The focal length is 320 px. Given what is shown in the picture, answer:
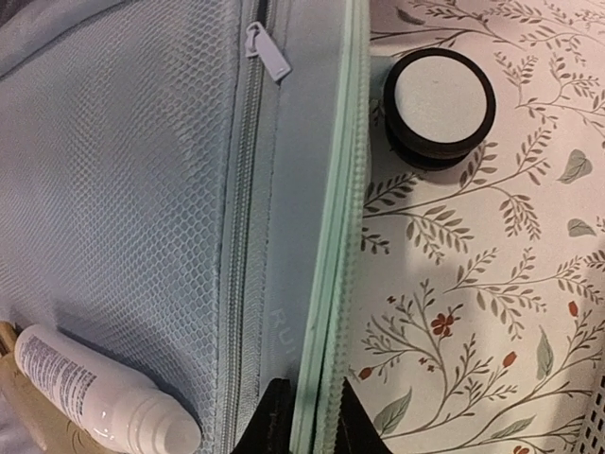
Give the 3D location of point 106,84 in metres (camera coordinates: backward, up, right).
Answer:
(-0.136, 0.074, -0.104)

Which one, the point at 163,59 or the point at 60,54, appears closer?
the point at 163,59

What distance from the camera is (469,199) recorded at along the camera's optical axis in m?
0.168

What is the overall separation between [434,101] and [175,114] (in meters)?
0.115

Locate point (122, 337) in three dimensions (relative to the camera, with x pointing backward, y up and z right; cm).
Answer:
(-14.1, -5.8, -9.4)

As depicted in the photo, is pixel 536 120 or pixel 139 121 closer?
pixel 139 121

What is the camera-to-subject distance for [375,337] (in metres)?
0.170

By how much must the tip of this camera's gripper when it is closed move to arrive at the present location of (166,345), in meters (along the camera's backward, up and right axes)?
(-0.037, -0.002, -0.064)

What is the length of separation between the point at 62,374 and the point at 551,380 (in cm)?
27.1

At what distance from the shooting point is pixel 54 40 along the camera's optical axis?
144 millimetres

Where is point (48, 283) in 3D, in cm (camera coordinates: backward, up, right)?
(-16.9, -3.9, -17.3)

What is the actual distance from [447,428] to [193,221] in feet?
0.580

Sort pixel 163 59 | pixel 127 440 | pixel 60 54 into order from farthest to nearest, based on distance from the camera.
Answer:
1. pixel 60 54
2. pixel 163 59
3. pixel 127 440

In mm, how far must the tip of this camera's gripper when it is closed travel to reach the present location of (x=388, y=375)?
90

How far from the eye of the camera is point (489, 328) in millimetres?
154

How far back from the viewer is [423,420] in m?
0.154

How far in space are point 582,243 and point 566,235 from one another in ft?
0.044

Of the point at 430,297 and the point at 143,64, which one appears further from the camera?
the point at 430,297

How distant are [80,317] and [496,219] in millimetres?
251

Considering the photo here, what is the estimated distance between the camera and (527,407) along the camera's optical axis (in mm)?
137

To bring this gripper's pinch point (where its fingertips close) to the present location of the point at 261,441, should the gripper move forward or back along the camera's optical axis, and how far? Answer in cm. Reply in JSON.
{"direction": "back", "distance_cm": 3.4}

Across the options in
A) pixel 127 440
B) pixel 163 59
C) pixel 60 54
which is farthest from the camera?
pixel 60 54

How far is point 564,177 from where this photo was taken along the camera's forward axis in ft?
0.501

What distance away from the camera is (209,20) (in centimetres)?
11.7

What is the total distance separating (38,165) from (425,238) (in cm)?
25.0

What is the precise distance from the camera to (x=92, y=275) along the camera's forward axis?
0.491 ft

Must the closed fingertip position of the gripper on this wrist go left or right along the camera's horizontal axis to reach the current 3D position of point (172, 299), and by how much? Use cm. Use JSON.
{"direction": "left", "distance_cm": 5.8}
